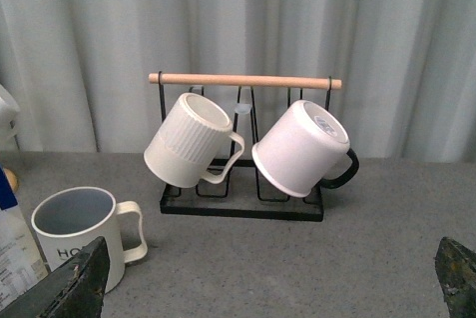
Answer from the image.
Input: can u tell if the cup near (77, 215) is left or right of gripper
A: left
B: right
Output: A: left
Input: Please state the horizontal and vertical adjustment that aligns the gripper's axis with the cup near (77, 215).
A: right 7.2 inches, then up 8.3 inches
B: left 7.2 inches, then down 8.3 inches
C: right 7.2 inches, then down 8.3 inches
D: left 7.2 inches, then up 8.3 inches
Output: B: left 7.2 inches, then down 8.3 inches
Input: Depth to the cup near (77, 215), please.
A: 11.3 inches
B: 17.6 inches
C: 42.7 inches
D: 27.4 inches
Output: B: 17.6 inches
